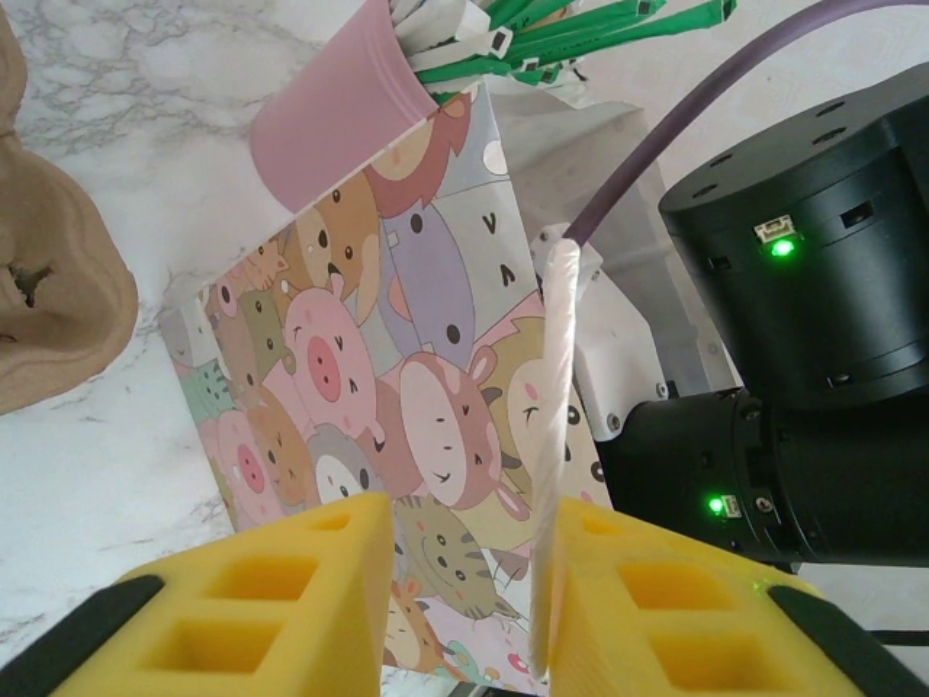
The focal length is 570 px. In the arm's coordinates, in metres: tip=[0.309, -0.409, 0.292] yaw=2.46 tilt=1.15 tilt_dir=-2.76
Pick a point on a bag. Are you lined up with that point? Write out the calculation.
Bag: pixel (394, 378)
Where the gripper would land if lowered vertically: (50, 558)
Offset right in the picture ≈ 0.047 m
Offset up in the picture ≈ 0.058 m
Picture right, in the arm's axes = (cos(yaw), sin(yaw)) = (cos(2.46), sin(2.46)) = (-0.777, 0.630)
Picture up, in the arm's axes = (-sin(yaw), cos(yaw)) = (-0.630, -0.777)
Move = offset right × picture right + offset up × picture up = 0.047 × (-0.777, 0.630) + 0.058 × (-0.630, -0.777) = (-0.073, -0.015) m
Target = tip + move = (0.309, -0.409) + (-0.073, -0.015) = (0.236, -0.424) m
Distance to move = √((-0.073)² + (-0.015)²) = 0.075 m
Lined up (within 0.02 m)? 0.075 ≥ 0.02, so no
